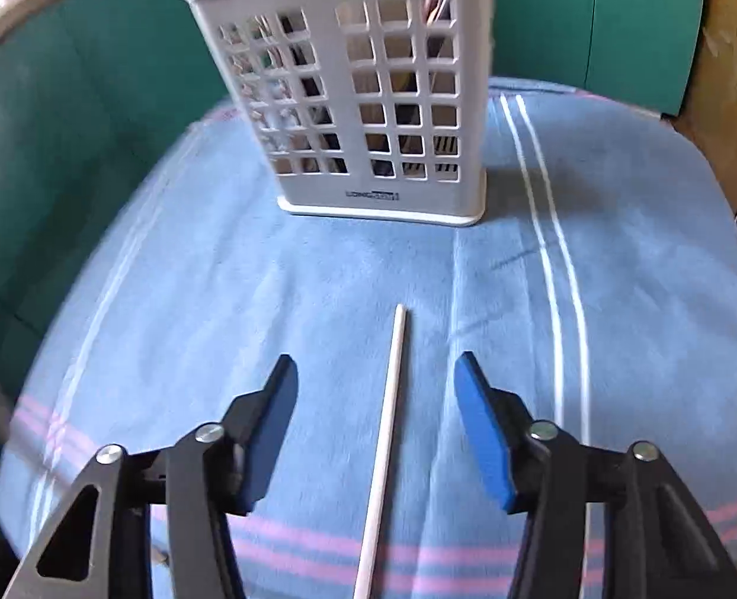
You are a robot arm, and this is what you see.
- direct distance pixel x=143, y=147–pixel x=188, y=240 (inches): 18.9
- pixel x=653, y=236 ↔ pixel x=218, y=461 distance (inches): 9.5
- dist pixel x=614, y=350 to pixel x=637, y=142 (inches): 7.1
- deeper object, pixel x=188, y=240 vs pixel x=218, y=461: pixel x=188, y=240
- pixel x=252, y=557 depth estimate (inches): 5.1
